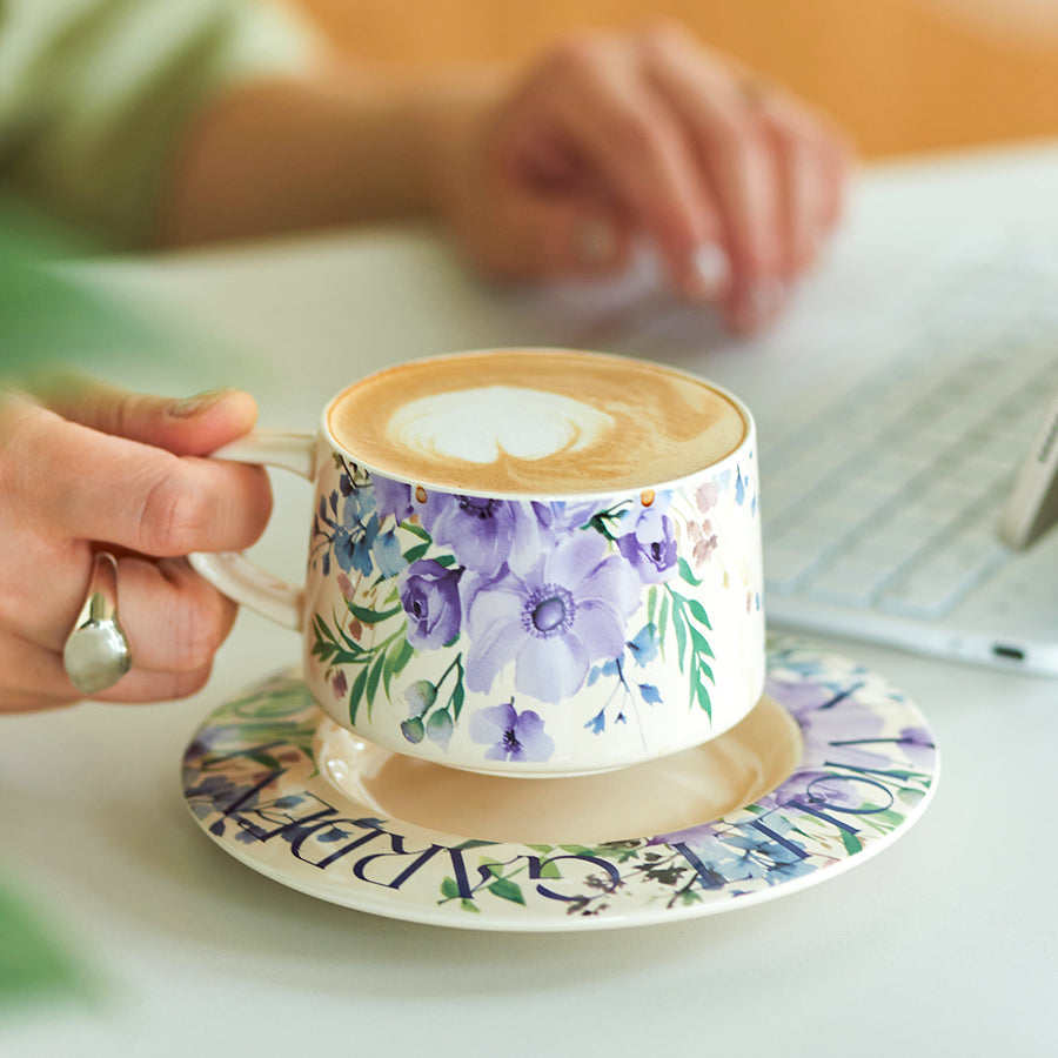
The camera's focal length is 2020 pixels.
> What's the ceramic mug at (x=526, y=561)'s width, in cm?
8 cm.
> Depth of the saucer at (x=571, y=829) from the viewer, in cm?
41 cm.
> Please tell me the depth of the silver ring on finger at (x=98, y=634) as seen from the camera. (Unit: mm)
418 mm.
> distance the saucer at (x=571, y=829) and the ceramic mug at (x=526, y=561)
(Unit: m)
0.06 m.
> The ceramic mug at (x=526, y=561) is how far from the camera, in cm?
39 cm.
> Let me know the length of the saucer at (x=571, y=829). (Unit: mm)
149 mm.
